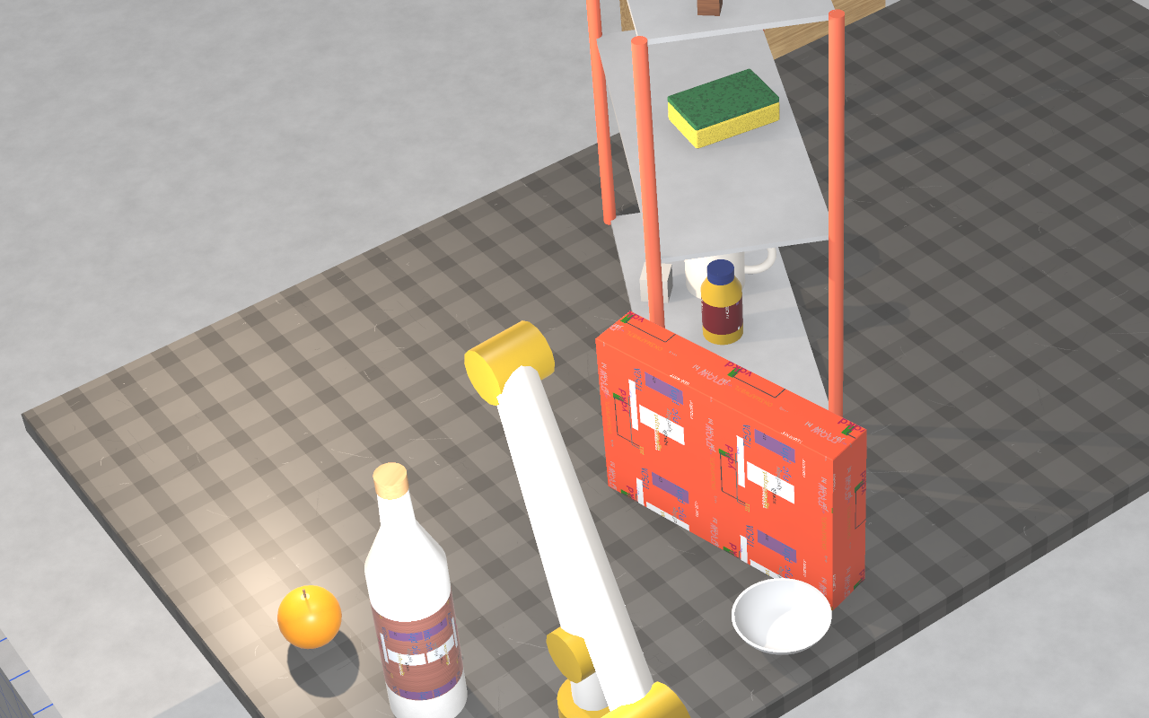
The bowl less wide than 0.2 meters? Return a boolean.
true
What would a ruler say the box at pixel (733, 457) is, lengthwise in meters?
0.31 meters
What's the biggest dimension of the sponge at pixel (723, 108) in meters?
0.11 meters
